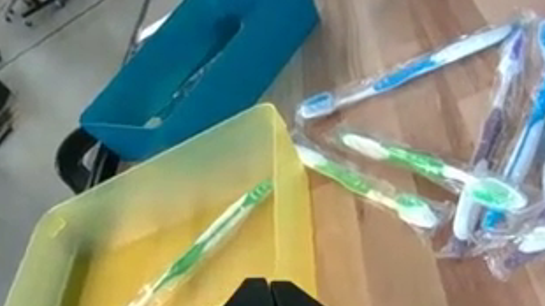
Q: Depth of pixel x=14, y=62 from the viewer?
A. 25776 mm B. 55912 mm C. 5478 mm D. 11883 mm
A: C
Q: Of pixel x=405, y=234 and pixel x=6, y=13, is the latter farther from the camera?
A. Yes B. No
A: A
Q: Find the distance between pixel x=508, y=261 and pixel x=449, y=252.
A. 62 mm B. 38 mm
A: B
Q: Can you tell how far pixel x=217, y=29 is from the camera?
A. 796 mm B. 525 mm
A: A
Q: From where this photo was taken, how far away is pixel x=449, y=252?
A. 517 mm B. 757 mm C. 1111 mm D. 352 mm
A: D
